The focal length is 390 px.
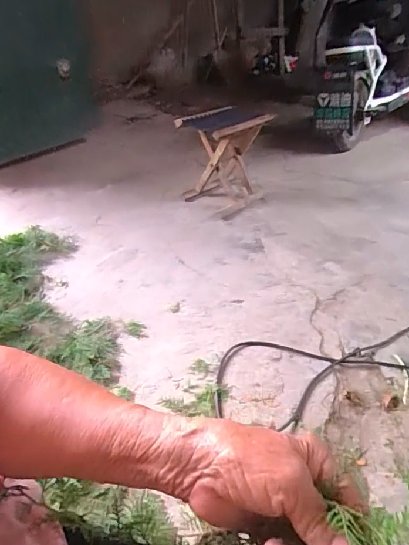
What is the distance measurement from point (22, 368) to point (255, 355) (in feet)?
2.504

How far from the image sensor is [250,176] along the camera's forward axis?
1696 mm

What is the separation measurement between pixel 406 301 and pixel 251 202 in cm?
68.2

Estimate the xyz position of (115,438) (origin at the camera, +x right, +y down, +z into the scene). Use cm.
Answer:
(-5.9, 10.9, 25.8)

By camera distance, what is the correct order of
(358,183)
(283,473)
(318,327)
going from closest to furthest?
(283,473) < (318,327) < (358,183)

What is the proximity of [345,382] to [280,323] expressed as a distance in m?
0.228

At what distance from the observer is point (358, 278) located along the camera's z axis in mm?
1235

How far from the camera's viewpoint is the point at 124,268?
1.466 m

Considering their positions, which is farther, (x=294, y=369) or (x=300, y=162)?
(x=300, y=162)

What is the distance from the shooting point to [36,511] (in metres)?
0.305

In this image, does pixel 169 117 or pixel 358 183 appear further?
pixel 169 117

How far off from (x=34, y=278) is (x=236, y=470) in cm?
109.6

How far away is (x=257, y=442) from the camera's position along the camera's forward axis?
235 mm

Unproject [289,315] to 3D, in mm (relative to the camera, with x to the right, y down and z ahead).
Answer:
(244, 124, 1099)

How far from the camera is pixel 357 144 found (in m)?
2.095

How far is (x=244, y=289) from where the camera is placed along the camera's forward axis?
1240mm

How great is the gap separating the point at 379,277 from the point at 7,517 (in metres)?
1.204

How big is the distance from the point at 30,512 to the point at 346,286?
1080 millimetres

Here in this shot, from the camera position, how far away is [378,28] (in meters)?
2.110

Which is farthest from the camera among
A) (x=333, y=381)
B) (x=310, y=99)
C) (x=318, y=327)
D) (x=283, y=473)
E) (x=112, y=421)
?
(x=310, y=99)

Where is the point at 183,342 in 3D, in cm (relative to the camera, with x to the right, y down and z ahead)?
(-5.3, 18.3, 102.0)

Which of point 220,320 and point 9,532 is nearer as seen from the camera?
point 9,532

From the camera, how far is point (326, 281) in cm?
121.9
